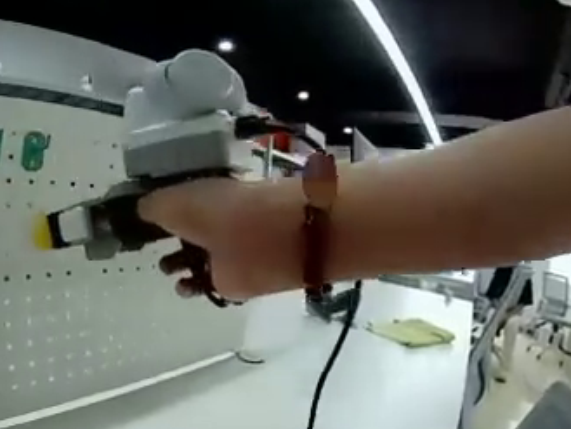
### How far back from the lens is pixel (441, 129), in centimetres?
About 538 cm from the camera.

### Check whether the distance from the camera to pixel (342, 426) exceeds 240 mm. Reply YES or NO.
YES.

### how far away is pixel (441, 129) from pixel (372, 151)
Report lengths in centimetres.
I get 359 cm.

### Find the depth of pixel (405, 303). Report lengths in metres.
1.46 m from the camera.

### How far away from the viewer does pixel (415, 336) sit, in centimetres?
92 cm or so.

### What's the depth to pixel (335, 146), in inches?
Its depth is about 232 in.

